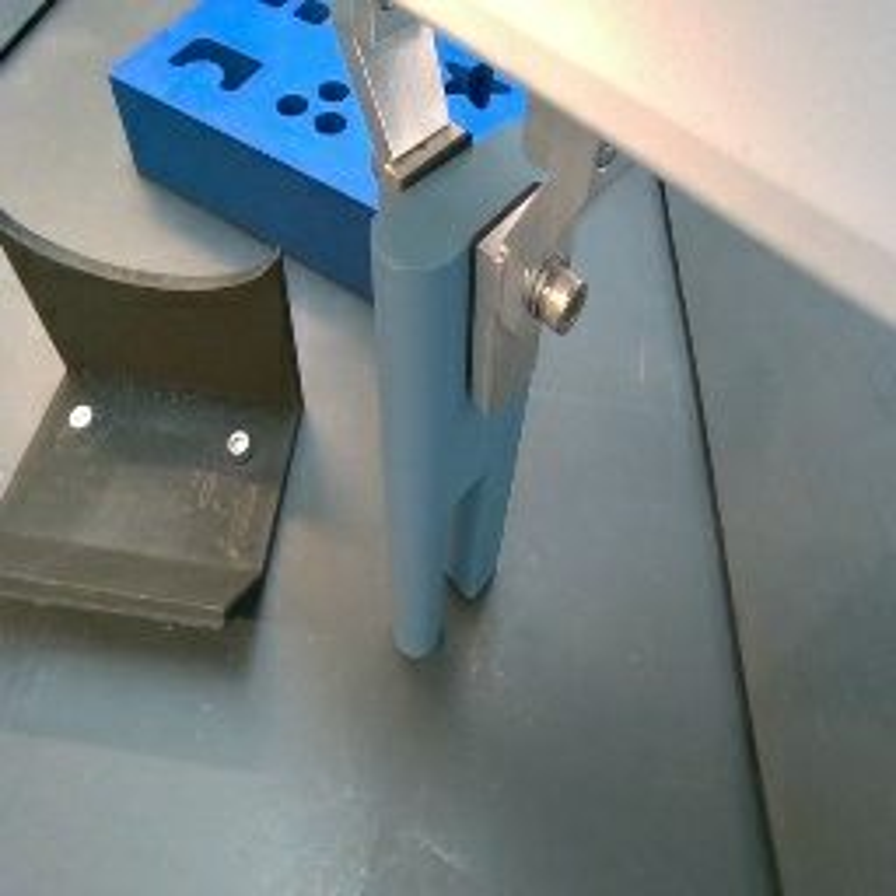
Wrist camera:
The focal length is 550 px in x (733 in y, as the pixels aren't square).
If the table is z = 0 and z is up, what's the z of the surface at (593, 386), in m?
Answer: 0.000 m
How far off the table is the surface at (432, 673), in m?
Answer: 0.000 m
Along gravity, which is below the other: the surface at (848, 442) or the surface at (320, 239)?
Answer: the surface at (320, 239)
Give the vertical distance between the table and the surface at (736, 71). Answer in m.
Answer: 0.194 m
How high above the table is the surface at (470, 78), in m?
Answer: 0.045 m
